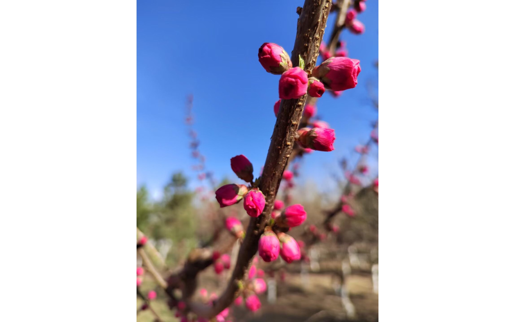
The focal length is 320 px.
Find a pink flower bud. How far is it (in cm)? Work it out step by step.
Position in the image: (338, 73)
Opposite edges: (312, 74), (360, 71)
Size in pixels = √((360 − 312)² + (74 − 71)²) = 48 px
True size ≈ 1.8 cm
Distance from the camera = focal length × true size ÷ size in pixels = 320 × 1.8 ÷ 48 = 12.0 cm
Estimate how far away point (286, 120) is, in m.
0.124
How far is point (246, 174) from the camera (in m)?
0.140
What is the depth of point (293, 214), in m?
0.137
